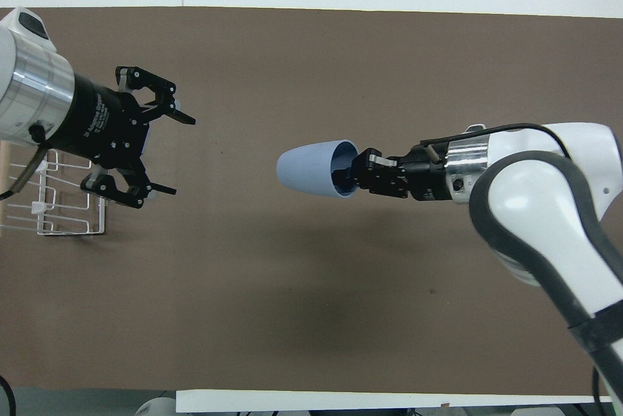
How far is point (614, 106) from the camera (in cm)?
87.7
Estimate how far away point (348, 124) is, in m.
0.869
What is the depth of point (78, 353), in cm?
81.4
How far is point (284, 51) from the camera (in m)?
0.880
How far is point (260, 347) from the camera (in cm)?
82.0
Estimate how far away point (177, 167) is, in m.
0.849
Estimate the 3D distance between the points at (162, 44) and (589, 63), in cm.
91.9
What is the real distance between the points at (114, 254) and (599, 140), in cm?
87.1
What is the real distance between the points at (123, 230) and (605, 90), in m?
1.055
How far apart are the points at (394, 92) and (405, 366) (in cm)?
56.8
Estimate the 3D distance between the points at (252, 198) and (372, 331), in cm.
36.7
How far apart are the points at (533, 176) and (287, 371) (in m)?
0.665
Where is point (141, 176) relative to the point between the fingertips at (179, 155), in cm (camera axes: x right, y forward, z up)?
-1.7, -6.0, -2.9
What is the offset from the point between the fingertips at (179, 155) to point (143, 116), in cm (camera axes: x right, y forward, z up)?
-0.6, -7.6, 3.4
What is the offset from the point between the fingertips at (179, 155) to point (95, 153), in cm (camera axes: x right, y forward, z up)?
-2.9, -12.2, -1.1
